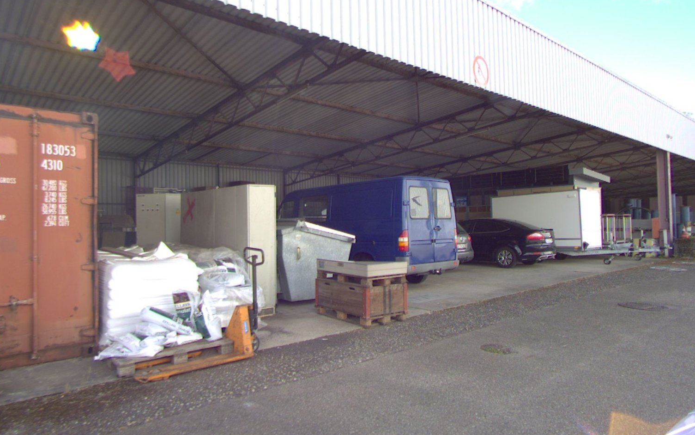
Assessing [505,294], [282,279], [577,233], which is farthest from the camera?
[577,233]

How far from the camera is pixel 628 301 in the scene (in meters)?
8.42

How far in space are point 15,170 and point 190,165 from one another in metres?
15.9

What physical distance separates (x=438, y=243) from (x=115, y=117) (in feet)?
34.3

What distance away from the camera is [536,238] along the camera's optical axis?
1383 cm

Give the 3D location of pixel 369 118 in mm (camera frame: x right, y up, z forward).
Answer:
(747, 3397, 16432)

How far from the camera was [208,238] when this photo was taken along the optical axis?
25.8 feet

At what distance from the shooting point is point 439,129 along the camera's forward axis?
62.2 feet

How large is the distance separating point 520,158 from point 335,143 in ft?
43.4

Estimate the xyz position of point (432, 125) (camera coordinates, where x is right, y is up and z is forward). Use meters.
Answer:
(3.17, 3.36, 17.63)

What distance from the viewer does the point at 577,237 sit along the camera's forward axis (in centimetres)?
1540

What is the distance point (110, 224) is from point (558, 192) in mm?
15061

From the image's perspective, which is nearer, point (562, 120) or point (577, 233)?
point (577, 233)

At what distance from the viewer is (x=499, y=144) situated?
23.2 metres

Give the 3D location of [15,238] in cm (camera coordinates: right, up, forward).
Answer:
(-336, -21, 437)

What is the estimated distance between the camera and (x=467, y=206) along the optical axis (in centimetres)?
2060

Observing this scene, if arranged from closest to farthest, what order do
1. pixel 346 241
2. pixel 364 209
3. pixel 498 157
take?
pixel 346 241, pixel 364 209, pixel 498 157

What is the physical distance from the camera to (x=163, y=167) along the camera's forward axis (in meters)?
18.9

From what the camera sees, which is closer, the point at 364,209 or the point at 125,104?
the point at 364,209

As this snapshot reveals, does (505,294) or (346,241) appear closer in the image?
(346,241)

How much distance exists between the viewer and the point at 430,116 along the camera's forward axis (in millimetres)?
16964

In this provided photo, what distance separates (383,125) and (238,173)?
7.69 m

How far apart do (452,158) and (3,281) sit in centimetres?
2334
